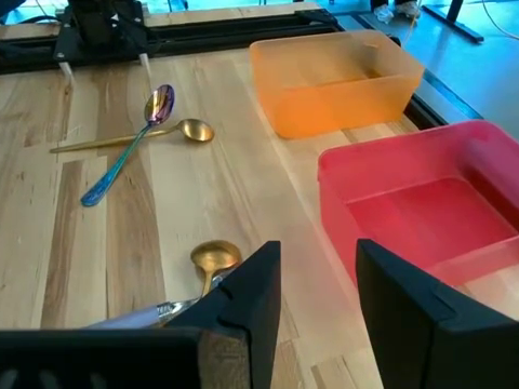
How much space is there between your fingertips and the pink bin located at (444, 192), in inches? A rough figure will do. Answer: Approximately 11 inches.
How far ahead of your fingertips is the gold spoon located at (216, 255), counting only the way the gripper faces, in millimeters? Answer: Something like 157 millimeters.
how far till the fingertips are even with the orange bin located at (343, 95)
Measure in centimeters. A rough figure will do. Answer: Still 31 centimeters.
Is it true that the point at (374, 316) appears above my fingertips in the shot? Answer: No.
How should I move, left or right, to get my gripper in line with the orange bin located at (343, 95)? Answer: Right, I think.
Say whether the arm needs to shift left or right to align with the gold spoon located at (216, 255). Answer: The gold spoon located at (216, 255)? left.
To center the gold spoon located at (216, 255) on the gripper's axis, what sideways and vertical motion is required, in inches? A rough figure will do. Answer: It's 3 inches left and 4 inches down.
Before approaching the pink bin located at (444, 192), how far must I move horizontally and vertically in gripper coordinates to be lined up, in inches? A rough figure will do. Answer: It's 6 inches right and 3 inches down.
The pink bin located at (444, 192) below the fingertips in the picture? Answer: No.
